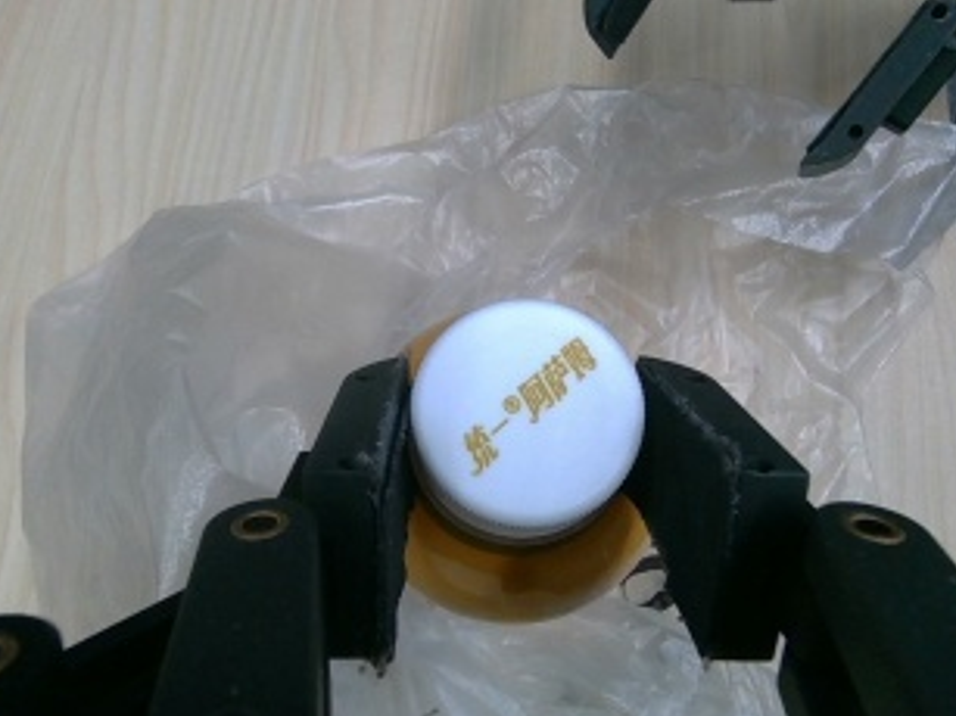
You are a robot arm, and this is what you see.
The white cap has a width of 3.0 cm.
